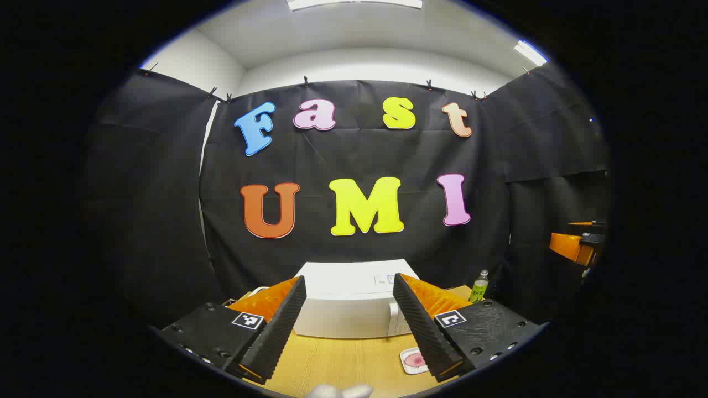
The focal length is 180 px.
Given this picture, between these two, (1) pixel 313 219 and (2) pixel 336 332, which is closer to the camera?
(2) pixel 336 332

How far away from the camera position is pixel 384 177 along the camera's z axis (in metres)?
0.81

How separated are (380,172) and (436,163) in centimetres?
30.0

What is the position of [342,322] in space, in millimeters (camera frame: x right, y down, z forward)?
(-27, 374, 375)

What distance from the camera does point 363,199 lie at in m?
0.80

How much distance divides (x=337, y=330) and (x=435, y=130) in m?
1.09

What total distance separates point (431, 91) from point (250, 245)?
144.1 cm

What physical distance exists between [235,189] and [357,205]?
612mm

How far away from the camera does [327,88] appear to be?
81.3 cm

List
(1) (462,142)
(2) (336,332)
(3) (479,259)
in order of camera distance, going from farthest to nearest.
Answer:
(1) (462,142) > (3) (479,259) > (2) (336,332)

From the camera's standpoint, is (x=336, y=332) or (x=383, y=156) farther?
(x=383, y=156)

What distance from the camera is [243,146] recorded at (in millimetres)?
767

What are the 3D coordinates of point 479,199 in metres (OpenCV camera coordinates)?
(0.671, -0.010, 0.765)

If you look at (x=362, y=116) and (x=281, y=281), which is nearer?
(x=281, y=281)

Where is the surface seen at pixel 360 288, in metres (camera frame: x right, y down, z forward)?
(0.022, 0.264, 0.421)

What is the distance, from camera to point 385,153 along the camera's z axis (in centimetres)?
81.7

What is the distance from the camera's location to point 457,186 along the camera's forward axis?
0.79 m

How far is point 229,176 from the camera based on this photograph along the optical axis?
28.84 inches

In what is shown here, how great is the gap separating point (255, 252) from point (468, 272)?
1096 millimetres

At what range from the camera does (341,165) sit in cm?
80.6

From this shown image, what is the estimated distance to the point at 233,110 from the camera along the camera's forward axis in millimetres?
760

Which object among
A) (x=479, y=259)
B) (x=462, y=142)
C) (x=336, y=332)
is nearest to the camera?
(x=336, y=332)

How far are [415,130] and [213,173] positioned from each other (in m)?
1.10
